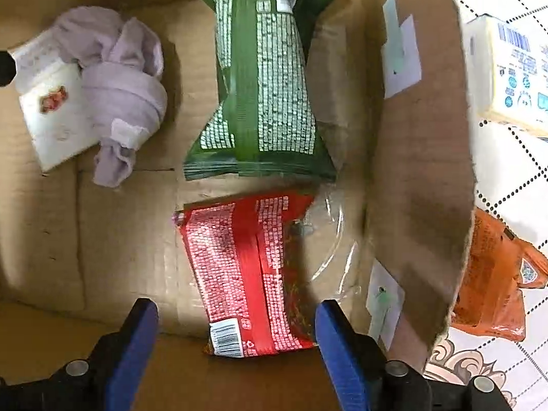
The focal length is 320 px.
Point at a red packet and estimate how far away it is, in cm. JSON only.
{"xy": [233, 239], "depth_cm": 16.0}
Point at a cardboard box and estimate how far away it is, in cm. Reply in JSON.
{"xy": [21, 263], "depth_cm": 23.3}
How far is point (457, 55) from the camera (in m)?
0.07
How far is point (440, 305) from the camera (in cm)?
8.6
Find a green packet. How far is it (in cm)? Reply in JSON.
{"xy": [262, 130], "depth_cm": 13.4}
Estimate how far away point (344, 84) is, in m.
0.16
